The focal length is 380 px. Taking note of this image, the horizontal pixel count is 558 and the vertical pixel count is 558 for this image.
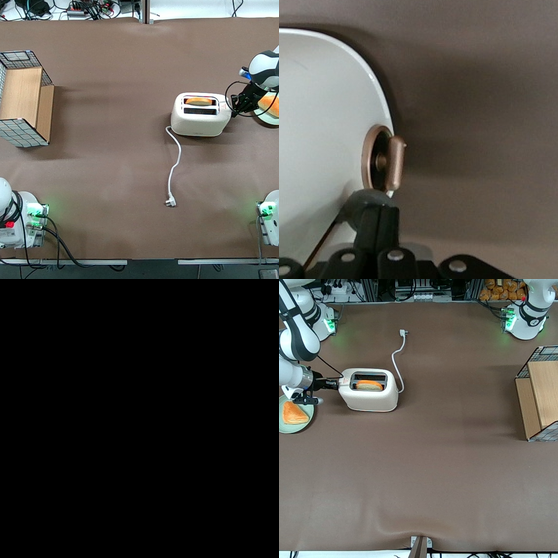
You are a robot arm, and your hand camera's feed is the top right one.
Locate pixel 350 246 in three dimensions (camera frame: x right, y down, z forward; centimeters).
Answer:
(-2.9, 4.5, 16.0)

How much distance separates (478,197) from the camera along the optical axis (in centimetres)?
25.1

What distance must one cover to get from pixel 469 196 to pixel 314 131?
0.130 m

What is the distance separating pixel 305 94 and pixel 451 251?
17.3cm

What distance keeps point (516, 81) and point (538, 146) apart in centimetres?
4.3

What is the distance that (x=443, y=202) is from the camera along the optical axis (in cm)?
26.0

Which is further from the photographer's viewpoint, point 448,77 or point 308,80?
point 448,77

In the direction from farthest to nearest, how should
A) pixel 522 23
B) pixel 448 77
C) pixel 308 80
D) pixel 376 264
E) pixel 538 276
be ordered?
pixel 538 276 > pixel 448 77 > pixel 522 23 > pixel 308 80 > pixel 376 264

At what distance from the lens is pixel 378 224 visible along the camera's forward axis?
0.141 m

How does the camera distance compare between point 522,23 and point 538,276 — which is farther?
point 538,276

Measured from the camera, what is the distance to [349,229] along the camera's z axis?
0.541 ft

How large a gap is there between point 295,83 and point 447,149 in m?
0.109

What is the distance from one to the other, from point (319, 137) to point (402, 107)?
0.084m

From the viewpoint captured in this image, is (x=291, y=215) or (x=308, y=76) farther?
(x=308, y=76)

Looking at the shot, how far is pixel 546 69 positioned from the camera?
19.8 cm

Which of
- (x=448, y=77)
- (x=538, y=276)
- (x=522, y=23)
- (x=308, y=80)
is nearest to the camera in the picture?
(x=308, y=80)

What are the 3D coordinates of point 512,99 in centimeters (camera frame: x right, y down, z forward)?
(5.3, -2.2, 21.1)

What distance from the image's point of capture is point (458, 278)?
101 millimetres

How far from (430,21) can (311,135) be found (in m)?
0.093

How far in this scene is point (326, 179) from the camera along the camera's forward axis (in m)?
0.153

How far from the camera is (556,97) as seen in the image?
8.03 inches

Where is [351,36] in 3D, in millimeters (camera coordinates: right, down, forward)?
(-39, -60, 216)

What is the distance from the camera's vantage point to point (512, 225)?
25.5cm
